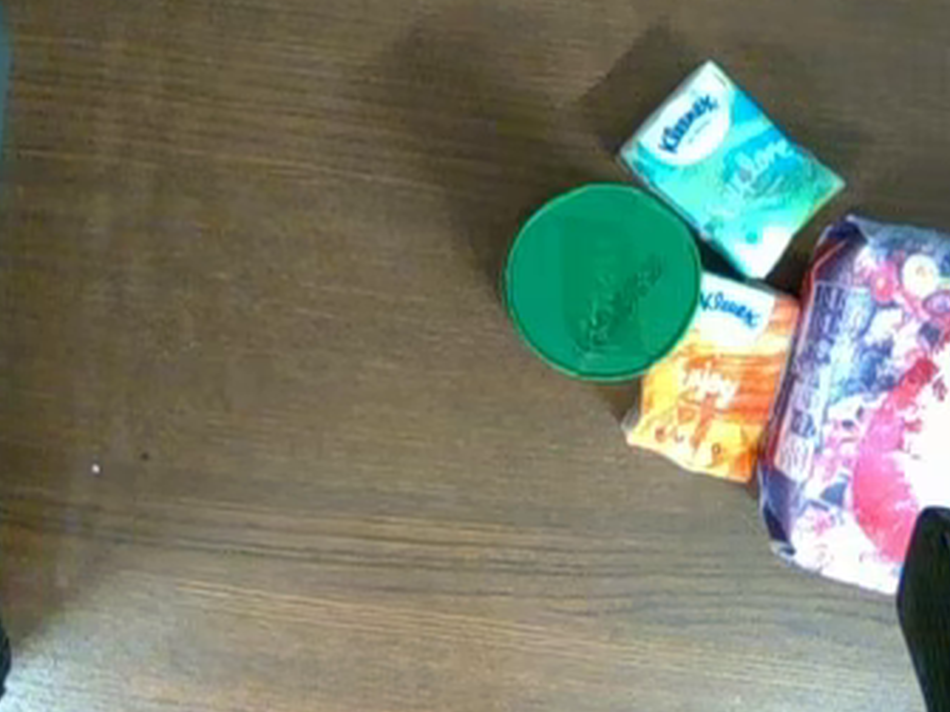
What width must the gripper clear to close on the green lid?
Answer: 0.065 m
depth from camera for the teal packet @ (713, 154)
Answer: 0.360 m
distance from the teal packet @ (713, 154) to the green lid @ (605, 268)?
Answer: 0.083 m
